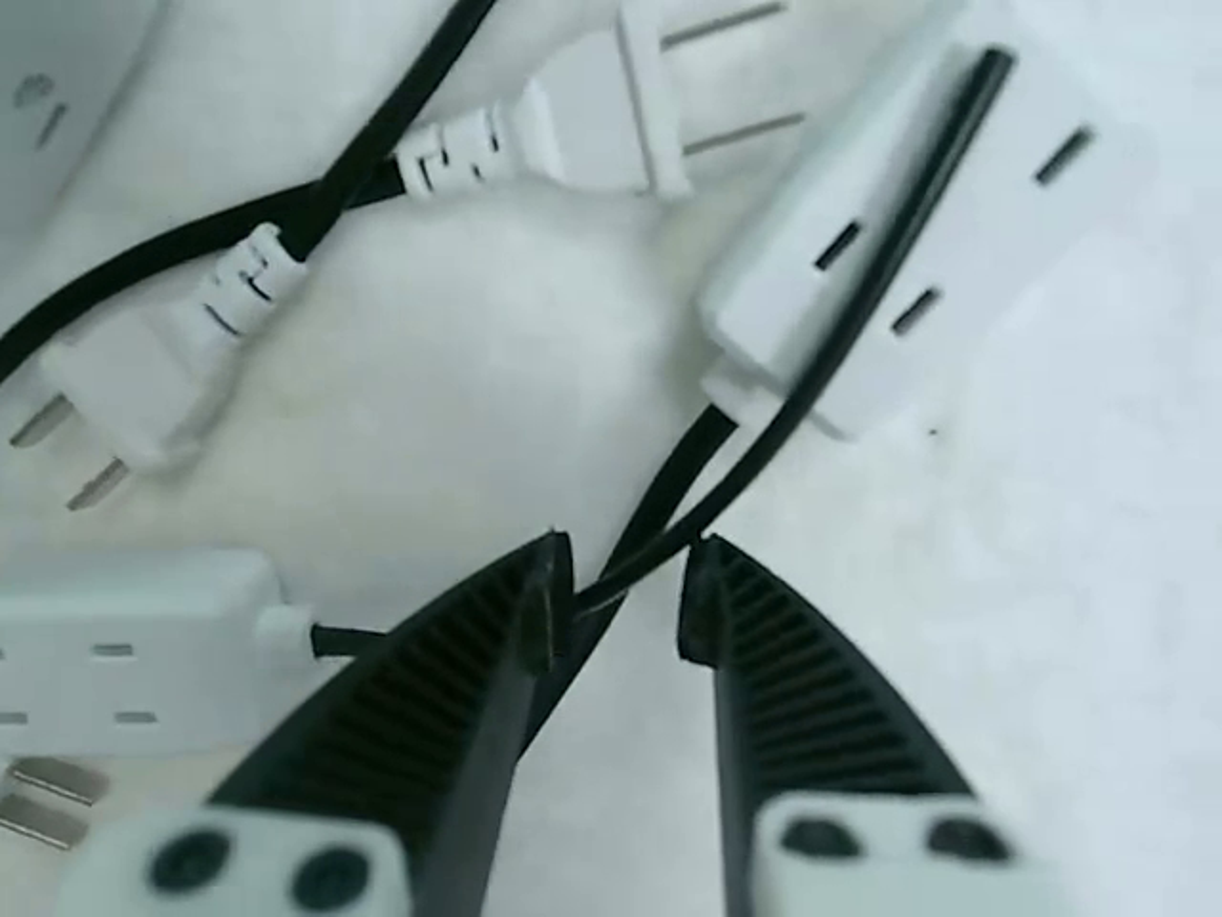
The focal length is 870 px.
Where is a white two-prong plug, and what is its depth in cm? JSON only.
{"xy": [146, 377], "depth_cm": 12.9}
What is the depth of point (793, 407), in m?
0.11
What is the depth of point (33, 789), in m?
0.16
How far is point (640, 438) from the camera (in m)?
0.13
